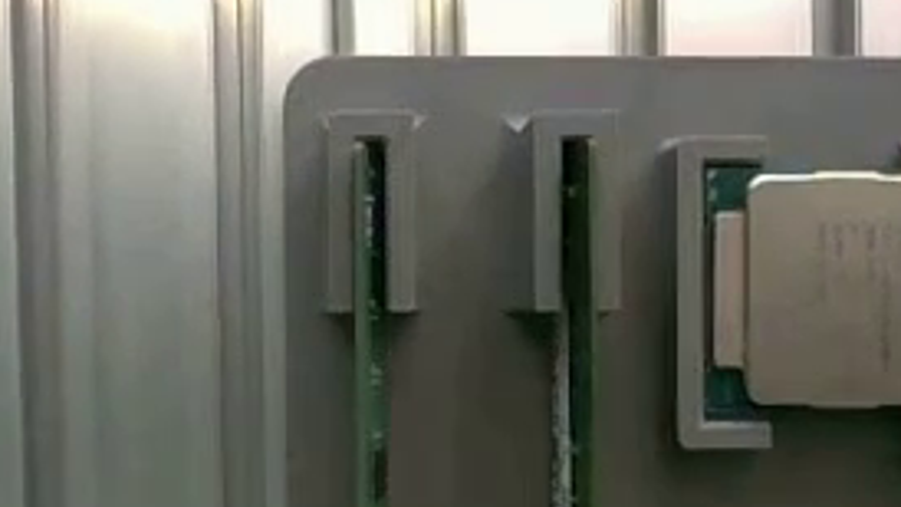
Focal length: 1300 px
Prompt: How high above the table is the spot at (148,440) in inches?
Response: 0.0 inches

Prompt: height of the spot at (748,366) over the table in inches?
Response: 0.6 inches

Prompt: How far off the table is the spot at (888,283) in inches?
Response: 0.7 inches

